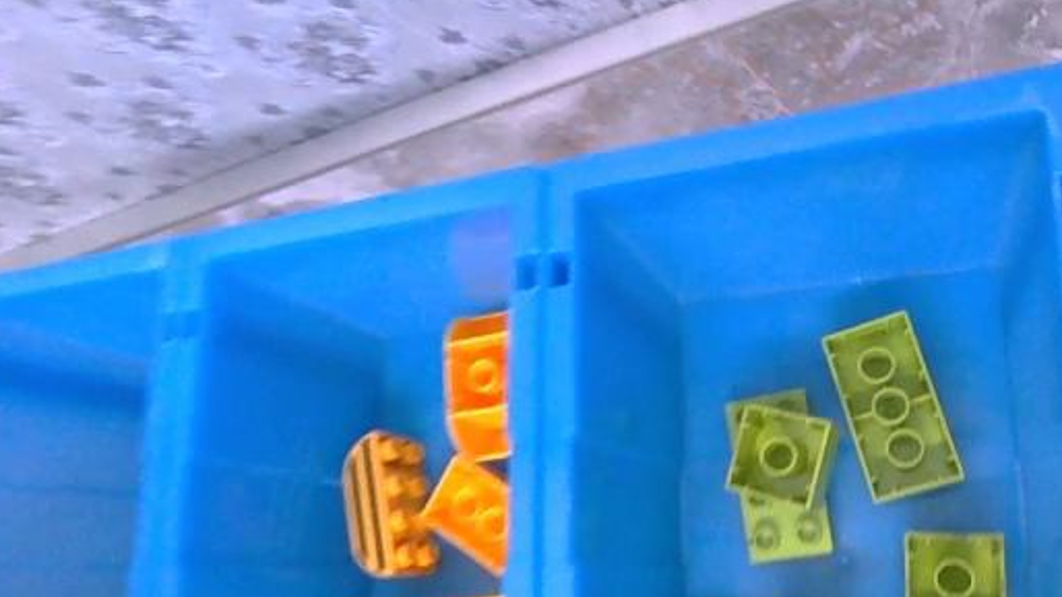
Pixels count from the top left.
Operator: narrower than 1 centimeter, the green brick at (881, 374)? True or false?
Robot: false
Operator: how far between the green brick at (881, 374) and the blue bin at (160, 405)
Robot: 26.9 centimeters
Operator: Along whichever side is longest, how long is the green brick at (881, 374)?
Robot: 6.4 centimeters
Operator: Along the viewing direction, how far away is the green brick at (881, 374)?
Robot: 29.8 centimeters
